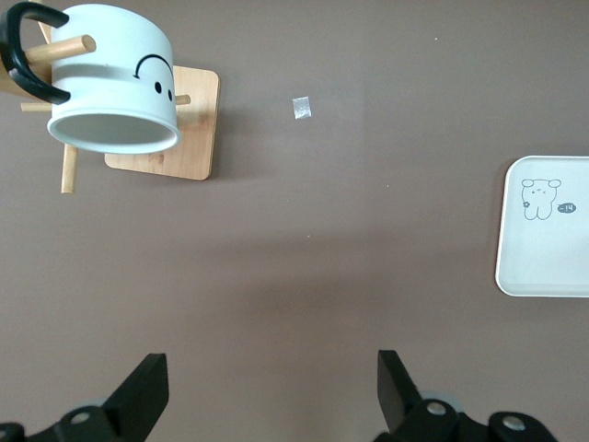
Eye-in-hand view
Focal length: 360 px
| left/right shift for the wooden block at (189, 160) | Left by 6.0 inches |
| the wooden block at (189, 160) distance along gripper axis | 15.0 inches |
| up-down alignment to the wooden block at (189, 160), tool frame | Up by 4.9 inches |
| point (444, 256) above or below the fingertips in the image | Above |
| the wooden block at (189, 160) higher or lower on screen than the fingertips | Higher |
